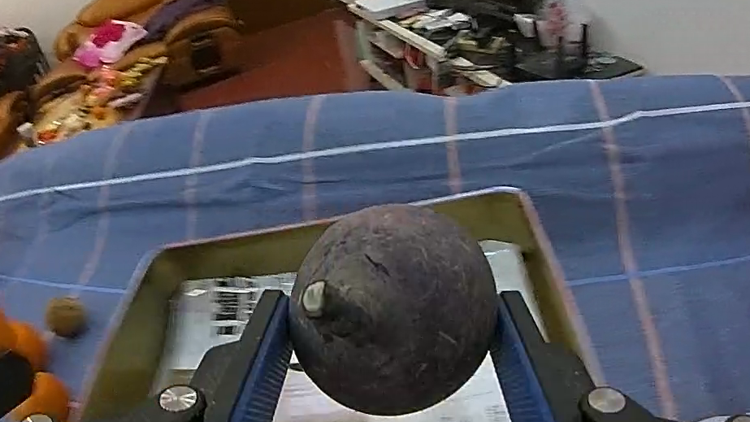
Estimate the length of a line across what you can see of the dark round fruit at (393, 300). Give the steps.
Real size ≈ 4.5 cm
Edges: (388, 415), (399, 204)
Apparent size = √((399 - 388)² + (415 - 204)²) = 211 px
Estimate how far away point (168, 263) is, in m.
0.255
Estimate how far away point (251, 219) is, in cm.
30.4
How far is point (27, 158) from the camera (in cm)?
40.1
